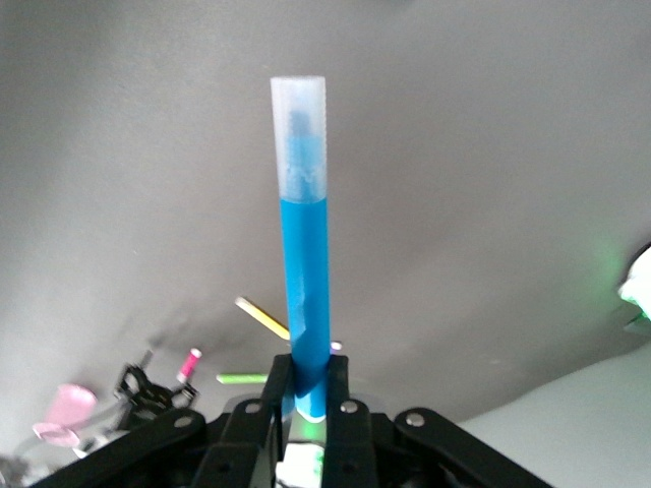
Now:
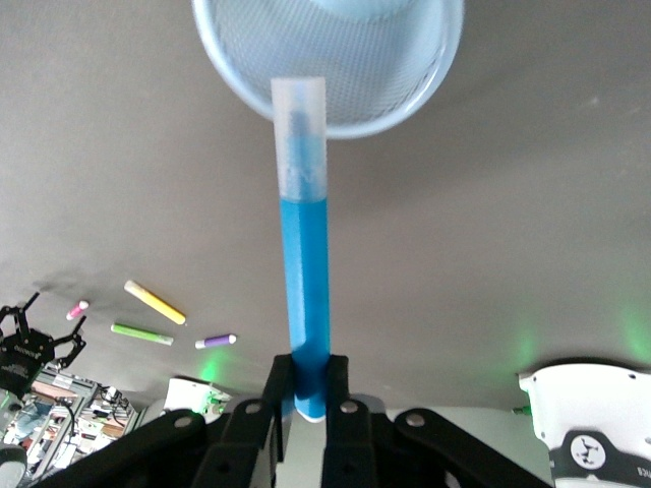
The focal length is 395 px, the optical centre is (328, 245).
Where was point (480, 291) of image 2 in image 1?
[548, 178]
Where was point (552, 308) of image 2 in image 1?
[616, 174]
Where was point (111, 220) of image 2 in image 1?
[229, 217]
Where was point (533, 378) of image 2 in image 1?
[630, 278]
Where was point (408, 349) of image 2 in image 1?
[503, 291]
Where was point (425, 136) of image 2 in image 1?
[466, 27]
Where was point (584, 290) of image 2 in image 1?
[635, 139]
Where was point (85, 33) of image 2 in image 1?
[229, 29]
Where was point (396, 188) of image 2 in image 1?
[454, 86]
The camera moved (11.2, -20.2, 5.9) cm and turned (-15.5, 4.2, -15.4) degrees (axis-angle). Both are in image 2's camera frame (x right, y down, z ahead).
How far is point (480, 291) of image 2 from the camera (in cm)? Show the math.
Match in image 1: (548, 178)
Lens distortion: small
With the camera's turn undone = (548, 178) rotated by (15.5, -4.2, 15.4) degrees = (549, 128)
Shift in y = 128 − 291 = -163 px
Pixels from centre = 128 − 245 = -117 px
Depth = (focal length × move down − pixels from centre × move ahead) ÷ shift = (395 × (-20.2) − (-117) × 5.9) ÷ (-163) = (-7979 − (-690.3)) ÷ (-163) = -7288.7 ÷ (-163) = 44.7 cm
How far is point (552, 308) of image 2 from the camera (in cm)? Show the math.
Match in image 1: (616, 174)
Lens distortion: small
With the camera's turn undone = (616, 174) rotated by (15.5, -4.2, 15.4) degrees = (612, 143)
Shift in y = 143 − 308 = -165 px
Pixels from centre = 143 − 245 = -102 px
Depth = (focal length × move down − pixels from centre × move ahead) ÷ shift = (395 × (-20.2) − (-102) × 5.9) ÷ (-165) = (-7979 − (-601.8)) ÷ (-165) = -7377.2 ÷ (-165) = 44.7 cm
